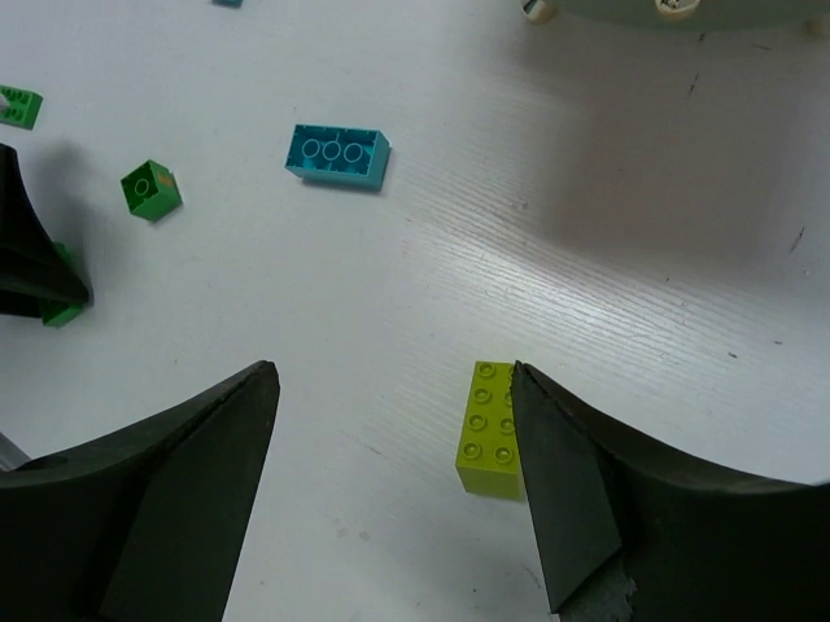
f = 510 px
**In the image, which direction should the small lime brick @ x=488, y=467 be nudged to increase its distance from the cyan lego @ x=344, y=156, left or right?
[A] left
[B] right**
B

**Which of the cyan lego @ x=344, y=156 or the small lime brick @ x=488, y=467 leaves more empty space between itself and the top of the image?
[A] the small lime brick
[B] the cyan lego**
A

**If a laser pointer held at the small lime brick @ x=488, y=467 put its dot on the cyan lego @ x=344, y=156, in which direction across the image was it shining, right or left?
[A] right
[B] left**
B

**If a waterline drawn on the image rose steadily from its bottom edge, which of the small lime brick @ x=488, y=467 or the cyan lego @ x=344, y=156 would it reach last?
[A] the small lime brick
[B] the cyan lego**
B

